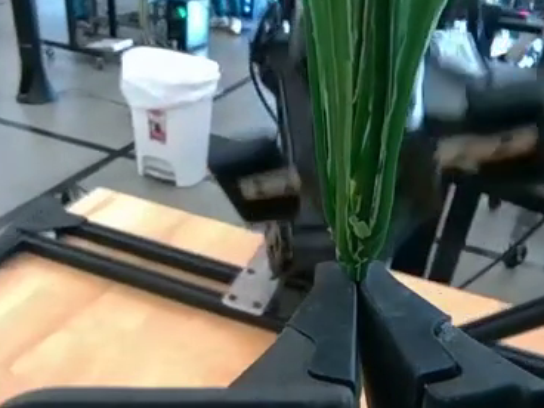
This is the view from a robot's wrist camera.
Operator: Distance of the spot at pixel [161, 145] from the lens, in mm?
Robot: ~2396 mm
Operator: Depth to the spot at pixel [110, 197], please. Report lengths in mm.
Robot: ~773 mm
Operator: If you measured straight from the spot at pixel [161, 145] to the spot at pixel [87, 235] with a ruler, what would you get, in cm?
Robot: ~178.9 cm
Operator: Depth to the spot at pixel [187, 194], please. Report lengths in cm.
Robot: ~243.9 cm
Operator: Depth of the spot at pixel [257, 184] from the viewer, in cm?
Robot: ~29.2 cm
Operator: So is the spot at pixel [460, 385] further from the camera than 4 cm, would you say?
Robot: yes
